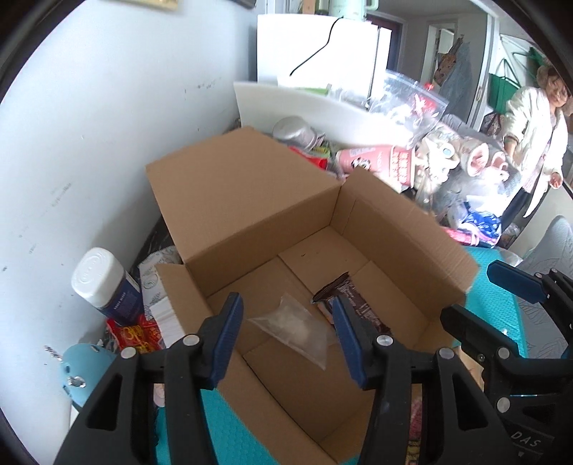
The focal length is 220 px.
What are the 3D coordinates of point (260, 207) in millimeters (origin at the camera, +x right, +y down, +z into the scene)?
(-30, -40, 254)

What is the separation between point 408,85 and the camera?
14.10 inches

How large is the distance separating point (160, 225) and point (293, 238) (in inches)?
10.64

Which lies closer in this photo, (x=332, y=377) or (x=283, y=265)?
(x=332, y=377)

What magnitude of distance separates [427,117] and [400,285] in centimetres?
42.6

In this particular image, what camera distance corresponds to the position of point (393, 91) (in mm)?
389

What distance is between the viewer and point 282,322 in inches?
8.47

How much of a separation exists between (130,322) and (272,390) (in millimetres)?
204

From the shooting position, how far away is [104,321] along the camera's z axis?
200 mm

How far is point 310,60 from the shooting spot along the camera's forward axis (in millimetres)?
616

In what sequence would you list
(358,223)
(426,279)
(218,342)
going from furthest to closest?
(358,223)
(426,279)
(218,342)

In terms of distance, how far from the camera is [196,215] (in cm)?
24.1

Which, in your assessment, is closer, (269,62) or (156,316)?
(156,316)

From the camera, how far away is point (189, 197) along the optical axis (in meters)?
0.260

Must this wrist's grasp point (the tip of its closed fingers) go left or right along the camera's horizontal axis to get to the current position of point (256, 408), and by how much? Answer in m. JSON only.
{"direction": "left", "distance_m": 0.020}

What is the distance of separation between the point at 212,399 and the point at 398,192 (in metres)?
0.334

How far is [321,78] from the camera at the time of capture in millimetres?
673

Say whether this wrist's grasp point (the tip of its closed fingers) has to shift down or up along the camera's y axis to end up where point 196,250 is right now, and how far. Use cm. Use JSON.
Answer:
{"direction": "up", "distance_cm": 2.6}

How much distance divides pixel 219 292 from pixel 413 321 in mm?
273

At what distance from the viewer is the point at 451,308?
0.297 ft

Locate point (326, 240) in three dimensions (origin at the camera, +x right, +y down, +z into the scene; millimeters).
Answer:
(63, -1, 340)

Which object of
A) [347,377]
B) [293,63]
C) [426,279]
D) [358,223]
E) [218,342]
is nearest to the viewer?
[218,342]

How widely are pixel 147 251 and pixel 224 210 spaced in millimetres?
208

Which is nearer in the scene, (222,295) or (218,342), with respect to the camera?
(218,342)

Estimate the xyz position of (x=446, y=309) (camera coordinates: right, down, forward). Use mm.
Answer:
(90, 38, 94)

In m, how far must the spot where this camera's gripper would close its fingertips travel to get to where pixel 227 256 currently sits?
0.128

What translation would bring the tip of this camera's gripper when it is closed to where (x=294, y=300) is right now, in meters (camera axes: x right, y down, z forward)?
(0.011, 0.038, 0.136)
